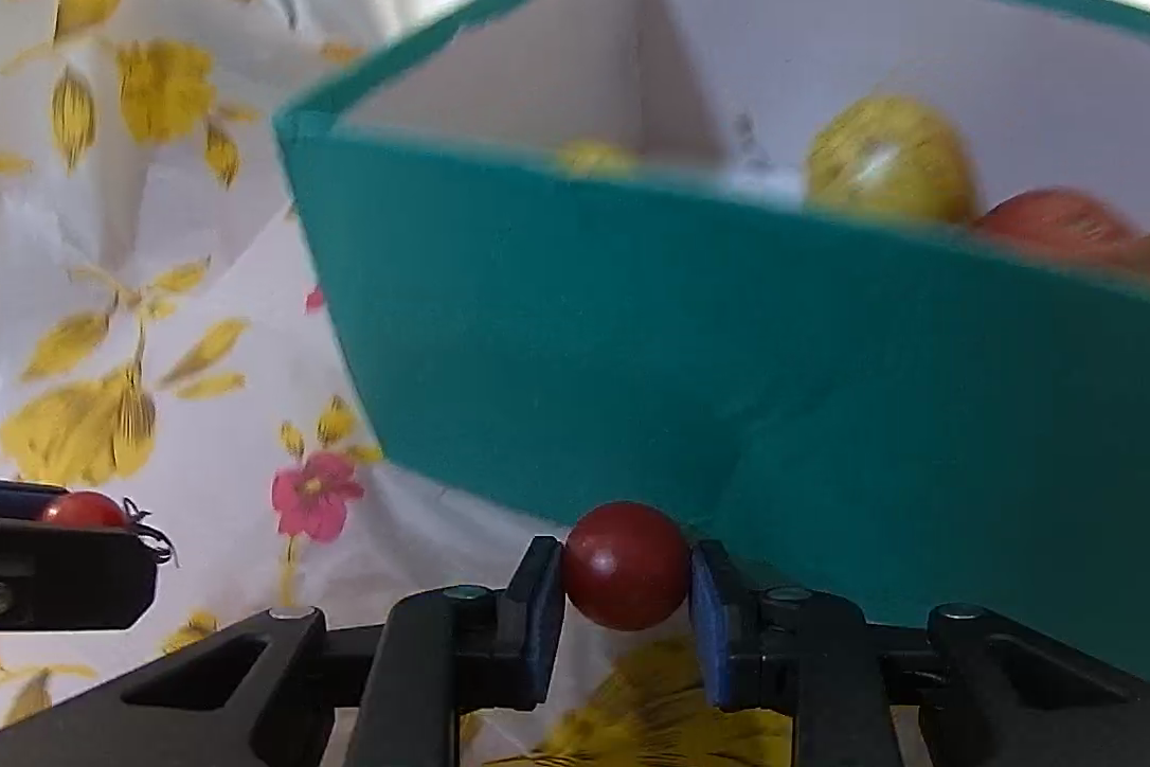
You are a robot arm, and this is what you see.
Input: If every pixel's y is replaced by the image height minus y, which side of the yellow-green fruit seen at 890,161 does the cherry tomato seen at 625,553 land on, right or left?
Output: Left
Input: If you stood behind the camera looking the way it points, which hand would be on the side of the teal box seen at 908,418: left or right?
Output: Right
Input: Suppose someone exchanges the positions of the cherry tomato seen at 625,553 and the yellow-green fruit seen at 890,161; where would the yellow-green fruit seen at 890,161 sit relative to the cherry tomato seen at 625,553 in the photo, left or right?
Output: Left
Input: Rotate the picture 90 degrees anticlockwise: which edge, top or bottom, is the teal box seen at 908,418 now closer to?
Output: Top
